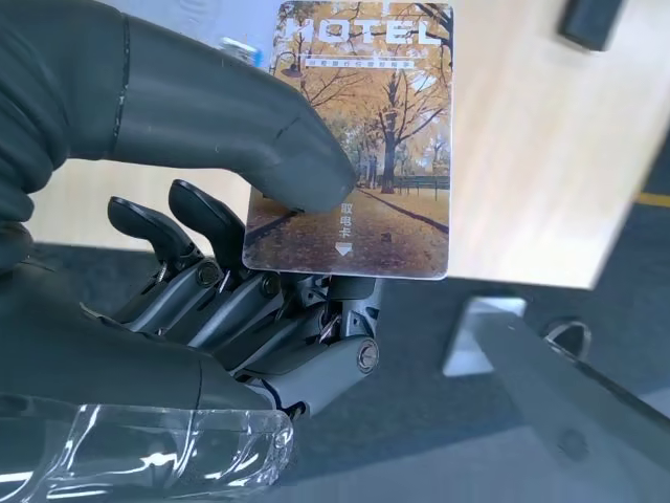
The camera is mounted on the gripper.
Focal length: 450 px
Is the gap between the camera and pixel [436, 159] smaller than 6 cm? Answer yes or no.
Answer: No
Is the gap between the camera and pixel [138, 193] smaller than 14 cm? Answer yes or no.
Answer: No
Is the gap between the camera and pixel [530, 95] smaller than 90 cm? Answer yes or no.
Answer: Yes
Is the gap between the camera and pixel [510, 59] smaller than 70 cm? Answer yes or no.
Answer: Yes
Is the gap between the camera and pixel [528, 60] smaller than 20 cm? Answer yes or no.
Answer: No
